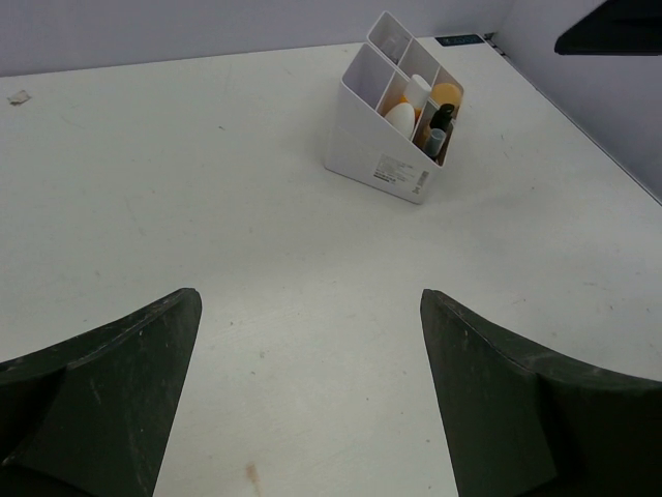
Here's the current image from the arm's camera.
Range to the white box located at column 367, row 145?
It's about 19.3 inches away.
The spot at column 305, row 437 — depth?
Around 14.3 inches.
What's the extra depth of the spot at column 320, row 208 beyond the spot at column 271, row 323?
That's about 3.7 inches.
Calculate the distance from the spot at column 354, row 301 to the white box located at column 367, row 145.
It's about 7.5 inches.
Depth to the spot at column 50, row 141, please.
It's about 19.8 inches away.
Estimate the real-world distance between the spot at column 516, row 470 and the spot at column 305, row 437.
About 12.5 inches, straight-line.
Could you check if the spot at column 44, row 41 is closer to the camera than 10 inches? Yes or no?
no
